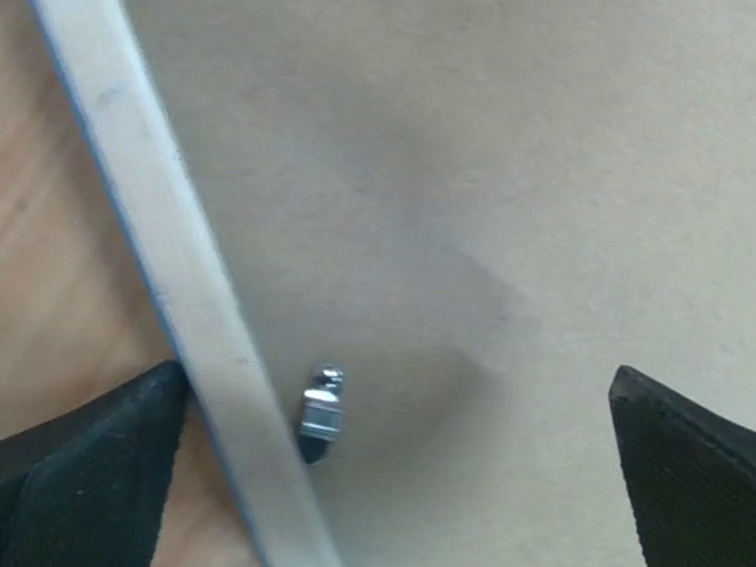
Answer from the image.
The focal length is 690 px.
**left or right to line up w/ the small metal clip located at (320, 420)? Tell me briefly.**
Looks like left.

